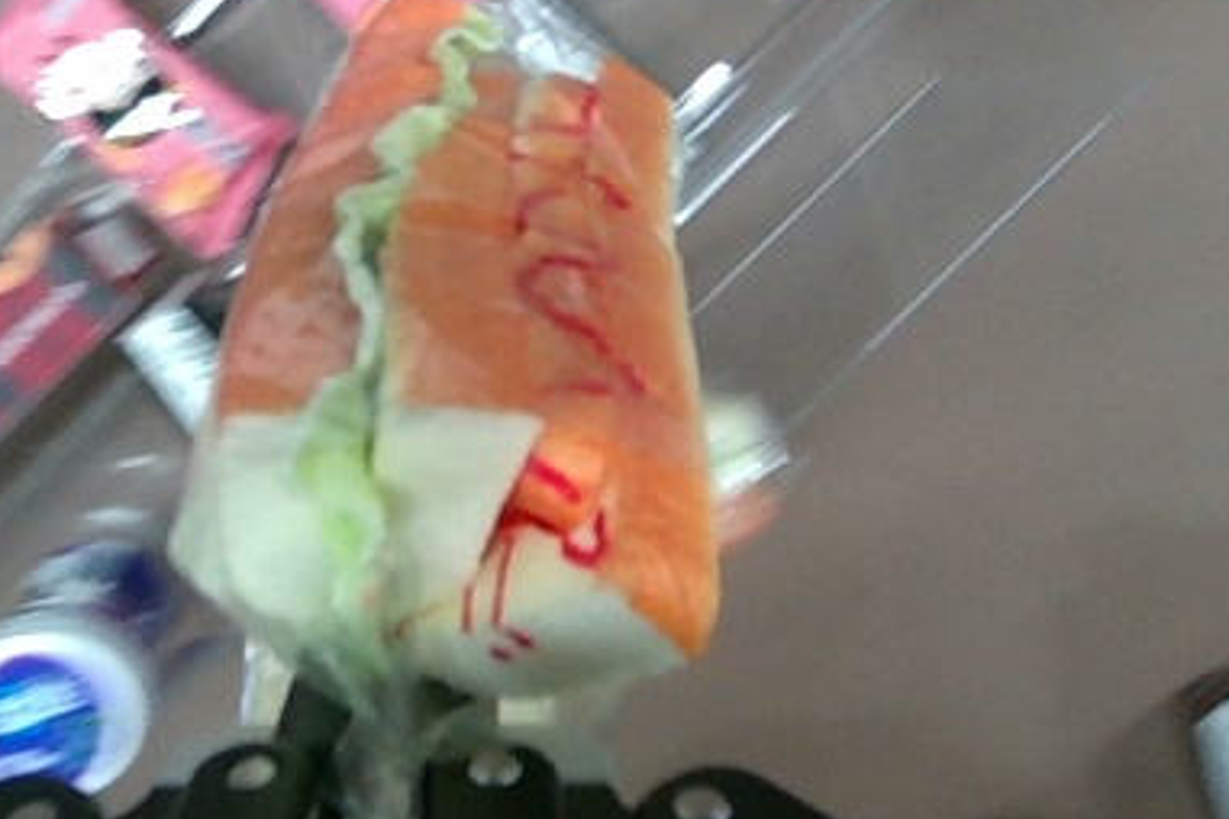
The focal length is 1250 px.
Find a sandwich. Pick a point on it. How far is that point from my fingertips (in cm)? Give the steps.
Where the fingertips would meet: at (413, 664), depth ≈ 15.5 cm
Sandwich: at (453, 485), depth ≈ 12.1 cm
Forward = object depth - fingertip depth = 12.1 - 15.5 = -3.4 cm
Right of the fingertips ≈ 0.6 cm
Down from the fingertips ≈ -2.9 cm
Distance = √(forward² + right² + down²) = √((-3.4)² + 0.6² + (-2.9)²) = 4.5 cm
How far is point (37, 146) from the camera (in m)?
0.507
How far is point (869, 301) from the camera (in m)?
0.533
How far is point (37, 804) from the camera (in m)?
0.104
